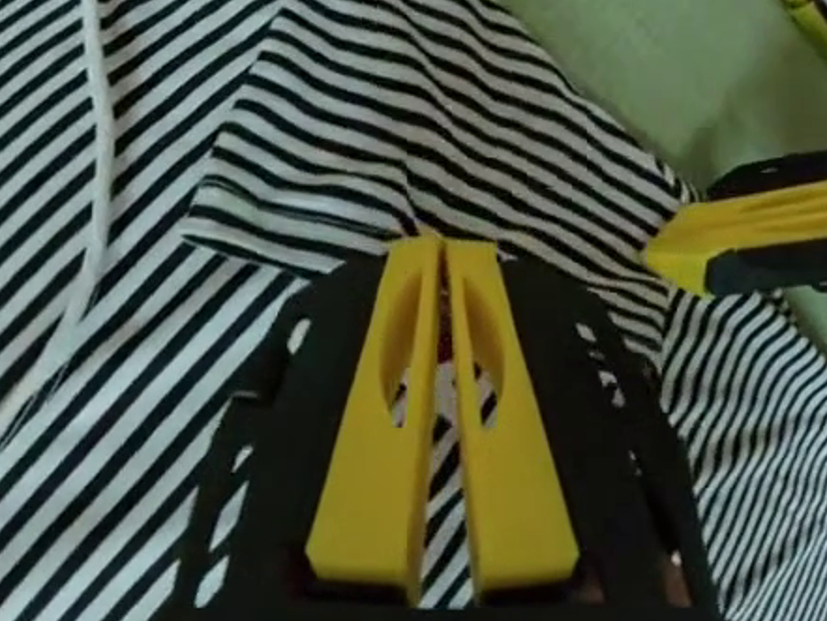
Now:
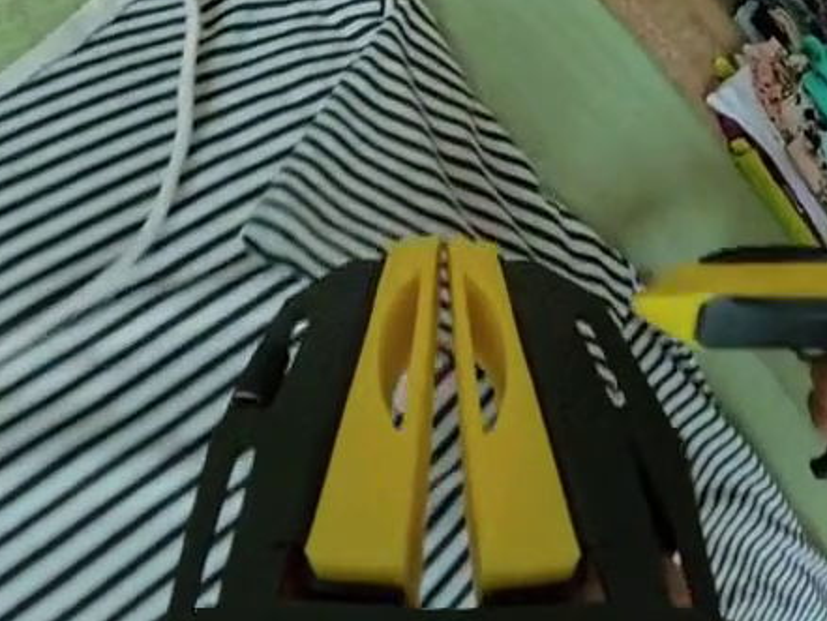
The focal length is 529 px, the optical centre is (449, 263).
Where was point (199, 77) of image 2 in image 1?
[110, 47]
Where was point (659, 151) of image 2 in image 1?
[704, 12]
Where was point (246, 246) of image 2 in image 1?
[211, 254]
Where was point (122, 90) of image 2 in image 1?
[24, 92]
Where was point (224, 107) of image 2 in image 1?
[150, 75]
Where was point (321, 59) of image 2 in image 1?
out of view
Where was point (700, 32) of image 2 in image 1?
out of view
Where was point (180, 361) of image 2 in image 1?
[163, 420]
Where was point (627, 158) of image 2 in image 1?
[669, 27]
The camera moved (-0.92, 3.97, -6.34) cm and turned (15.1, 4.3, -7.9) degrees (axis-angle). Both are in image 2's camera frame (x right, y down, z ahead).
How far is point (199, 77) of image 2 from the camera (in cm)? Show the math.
In image 1: (110, 47)
Lens distortion: too large to triangulate
Estimated depth ≈ 25.8 cm
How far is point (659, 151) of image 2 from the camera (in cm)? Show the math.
In image 1: (704, 12)
Lens distortion: too large to triangulate
Estimated depth ≈ 47.8 cm
